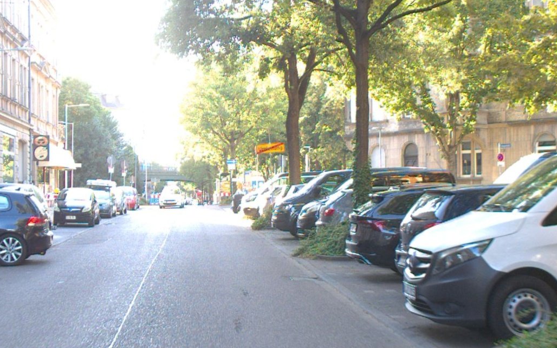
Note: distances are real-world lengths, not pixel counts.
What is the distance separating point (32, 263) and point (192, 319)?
8.81 m

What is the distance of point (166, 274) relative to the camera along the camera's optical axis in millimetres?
14954

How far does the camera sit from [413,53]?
3111cm

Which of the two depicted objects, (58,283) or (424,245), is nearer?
(424,245)

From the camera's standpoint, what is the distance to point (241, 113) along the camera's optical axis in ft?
229

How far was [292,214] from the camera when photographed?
2559cm

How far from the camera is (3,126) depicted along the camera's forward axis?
41625mm

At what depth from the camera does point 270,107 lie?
2746 inches

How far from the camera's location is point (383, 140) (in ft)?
185

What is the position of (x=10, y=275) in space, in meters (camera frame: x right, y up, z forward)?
(-4.81, -1.73, 15.42)

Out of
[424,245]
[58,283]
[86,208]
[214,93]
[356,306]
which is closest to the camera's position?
[424,245]

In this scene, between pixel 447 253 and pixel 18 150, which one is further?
pixel 18 150

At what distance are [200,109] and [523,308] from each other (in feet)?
209

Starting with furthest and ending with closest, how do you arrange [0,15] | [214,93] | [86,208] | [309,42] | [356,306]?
[214,93] > [0,15] > [86,208] > [309,42] > [356,306]

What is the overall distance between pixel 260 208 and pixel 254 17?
26.1 feet

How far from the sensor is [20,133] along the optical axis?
1800 inches

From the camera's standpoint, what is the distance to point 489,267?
832cm

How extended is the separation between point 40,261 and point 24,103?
30959 mm

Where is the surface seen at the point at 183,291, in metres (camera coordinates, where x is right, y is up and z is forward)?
(-1.37, -1.61, 12.56)

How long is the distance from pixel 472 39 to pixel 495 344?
1379 inches

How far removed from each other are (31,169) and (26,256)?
32825 millimetres

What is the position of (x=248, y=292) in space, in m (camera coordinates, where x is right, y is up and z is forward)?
(-0.44, -1.65, 12.73)
